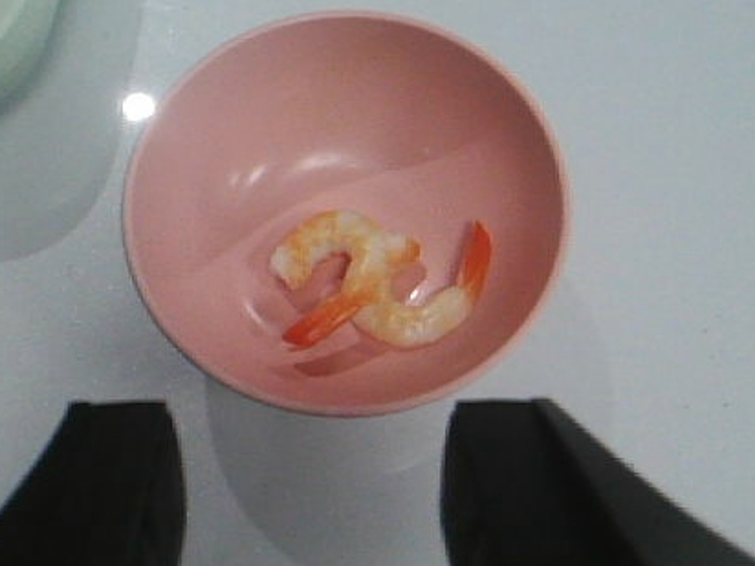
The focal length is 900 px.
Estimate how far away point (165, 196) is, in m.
0.289
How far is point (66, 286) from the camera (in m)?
0.329
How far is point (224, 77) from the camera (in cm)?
29.9
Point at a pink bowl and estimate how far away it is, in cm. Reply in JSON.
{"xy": [372, 114], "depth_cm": 31.8}
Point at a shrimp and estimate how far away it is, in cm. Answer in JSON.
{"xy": [400, 325], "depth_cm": 29.6}
